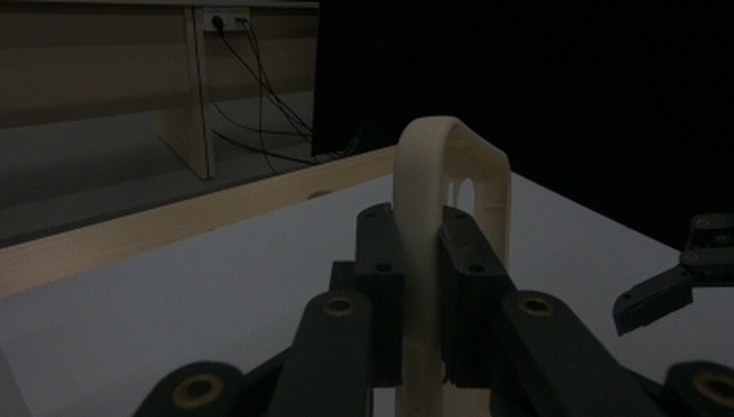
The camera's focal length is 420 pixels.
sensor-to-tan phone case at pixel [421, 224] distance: 10 centimetres
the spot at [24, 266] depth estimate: 37 centimetres
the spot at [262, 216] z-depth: 44 centimetres
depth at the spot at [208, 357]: 29 centimetres
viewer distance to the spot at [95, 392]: 26 centimetres
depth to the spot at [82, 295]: 32 centimetres
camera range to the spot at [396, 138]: 152 centimetres
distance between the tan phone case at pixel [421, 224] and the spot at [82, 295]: 32 centimetres
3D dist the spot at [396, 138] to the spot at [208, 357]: 130 centimetres
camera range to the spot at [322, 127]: 159 centimetres
